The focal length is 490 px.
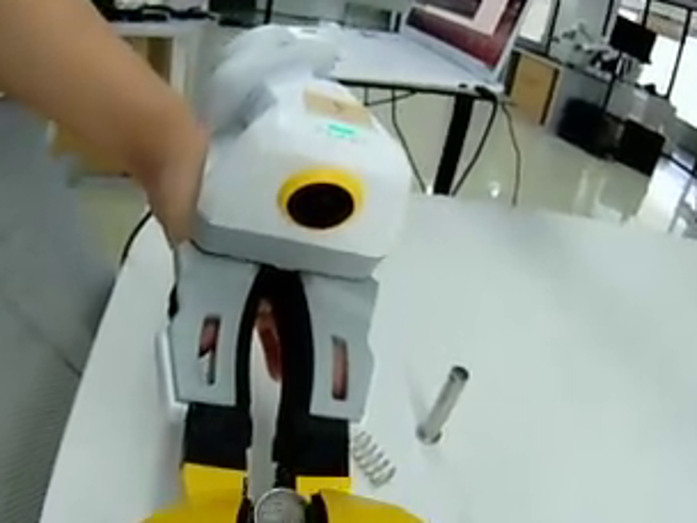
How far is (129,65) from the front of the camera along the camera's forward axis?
0.22 m

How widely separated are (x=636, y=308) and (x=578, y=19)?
5966 millimetres

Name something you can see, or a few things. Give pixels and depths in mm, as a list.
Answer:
- pin (280, 517): 118 mm

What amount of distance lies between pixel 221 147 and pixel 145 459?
180 millimetres

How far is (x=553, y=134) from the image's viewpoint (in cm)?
473.3

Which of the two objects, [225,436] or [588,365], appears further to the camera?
[588,365]

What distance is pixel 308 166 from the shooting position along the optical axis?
148 mm

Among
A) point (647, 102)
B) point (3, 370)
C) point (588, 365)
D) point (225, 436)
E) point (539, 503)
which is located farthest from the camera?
point (647, 102)

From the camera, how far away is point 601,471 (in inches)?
11.47

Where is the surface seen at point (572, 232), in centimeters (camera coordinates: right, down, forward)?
(31.9, -4.3, 63.9)

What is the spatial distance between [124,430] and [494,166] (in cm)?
344.3

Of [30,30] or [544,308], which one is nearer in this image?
[30,30]

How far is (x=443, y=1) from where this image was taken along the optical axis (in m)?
0.72

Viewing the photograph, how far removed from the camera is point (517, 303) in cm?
45.0

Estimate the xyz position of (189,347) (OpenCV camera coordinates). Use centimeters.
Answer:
(-5.5, 3.0, 16.0)

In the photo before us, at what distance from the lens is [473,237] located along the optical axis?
21.77 inches

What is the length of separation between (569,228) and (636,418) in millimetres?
359

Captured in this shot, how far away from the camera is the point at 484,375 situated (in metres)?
0.36
